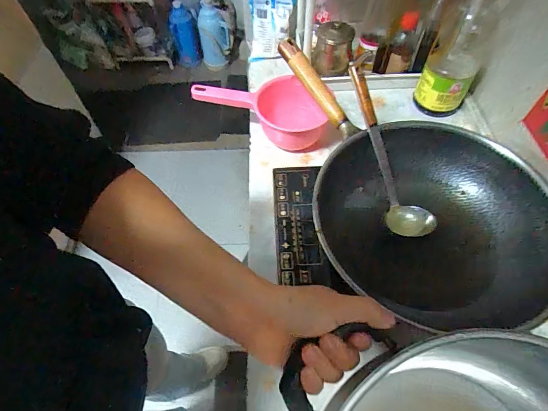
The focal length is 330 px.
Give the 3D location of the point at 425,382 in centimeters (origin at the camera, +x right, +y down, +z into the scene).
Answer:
(16.2, 18.9, 35.2)

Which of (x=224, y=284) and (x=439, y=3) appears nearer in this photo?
(x=224, y=284)

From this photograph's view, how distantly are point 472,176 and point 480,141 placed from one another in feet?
0.177

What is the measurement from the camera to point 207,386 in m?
1.065

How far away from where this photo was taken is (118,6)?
63.71 inches

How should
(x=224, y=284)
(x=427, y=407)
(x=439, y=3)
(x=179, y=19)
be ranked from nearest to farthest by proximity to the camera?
(x=224, y=284) < (x=427, y=407) < (x=439, y=3) < (x=179, y=19)

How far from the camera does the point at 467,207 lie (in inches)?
20.81

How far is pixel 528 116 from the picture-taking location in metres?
0.567

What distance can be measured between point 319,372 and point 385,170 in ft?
1.298

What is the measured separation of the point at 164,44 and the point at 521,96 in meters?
1.675

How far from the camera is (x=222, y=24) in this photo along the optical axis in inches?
61.61

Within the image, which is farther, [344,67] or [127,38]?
[127,38]

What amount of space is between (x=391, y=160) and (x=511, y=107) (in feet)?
0.869

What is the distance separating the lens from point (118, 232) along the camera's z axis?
27.1 cm

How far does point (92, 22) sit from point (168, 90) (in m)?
0.589

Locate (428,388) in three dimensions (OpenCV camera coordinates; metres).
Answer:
(0.165, 0.195, 0.352)

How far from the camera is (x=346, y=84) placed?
742mm

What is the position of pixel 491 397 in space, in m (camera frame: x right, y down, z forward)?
(0.221, 0.196, 0.338)

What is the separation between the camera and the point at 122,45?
177.6cm

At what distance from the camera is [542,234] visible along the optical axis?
474 mm

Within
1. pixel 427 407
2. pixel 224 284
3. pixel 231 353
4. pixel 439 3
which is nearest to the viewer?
pixel 224 284

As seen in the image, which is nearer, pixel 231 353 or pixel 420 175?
pixel 420 175

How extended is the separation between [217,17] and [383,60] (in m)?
1.109
